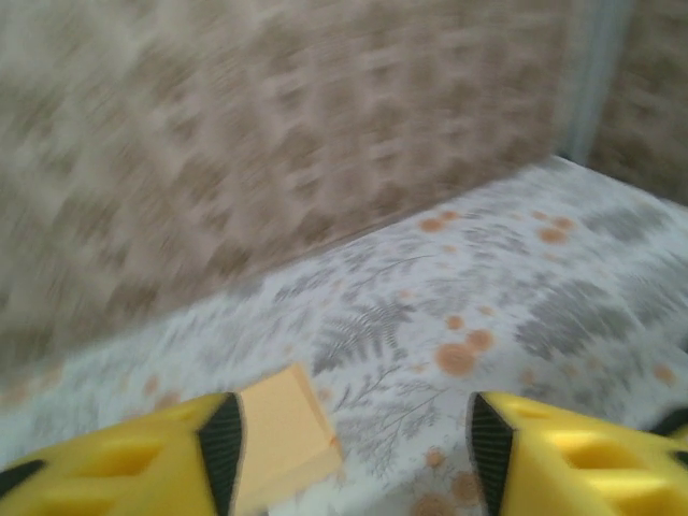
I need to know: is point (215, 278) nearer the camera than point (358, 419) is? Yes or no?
No.
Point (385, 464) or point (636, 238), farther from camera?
point (636, 238)
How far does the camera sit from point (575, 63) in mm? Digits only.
757
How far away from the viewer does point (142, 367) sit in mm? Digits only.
519
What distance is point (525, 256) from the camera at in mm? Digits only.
604
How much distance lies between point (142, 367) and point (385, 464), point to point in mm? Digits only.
323
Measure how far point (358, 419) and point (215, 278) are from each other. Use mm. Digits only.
325
